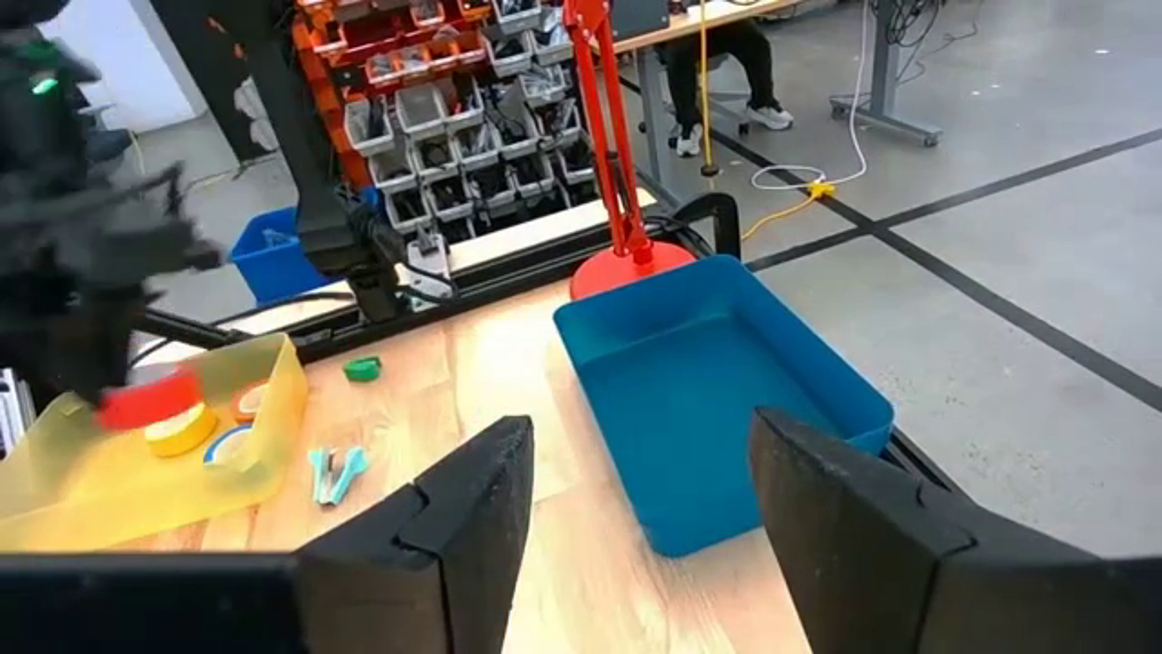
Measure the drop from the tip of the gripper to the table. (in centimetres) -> Around 29.8 centimetres
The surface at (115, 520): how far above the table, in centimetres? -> Around 2.5 centimetres
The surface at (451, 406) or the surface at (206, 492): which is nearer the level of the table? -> The surface at (451, 406)
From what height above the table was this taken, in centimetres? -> Around 37.9 centimetres
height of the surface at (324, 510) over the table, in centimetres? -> Around 0.0 centimetres
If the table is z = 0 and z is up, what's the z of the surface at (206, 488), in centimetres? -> Around 3.0 centimetres
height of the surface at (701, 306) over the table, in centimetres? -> Around 1.7 centimetres
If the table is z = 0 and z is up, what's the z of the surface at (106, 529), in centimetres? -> Around 1.9 centimetres
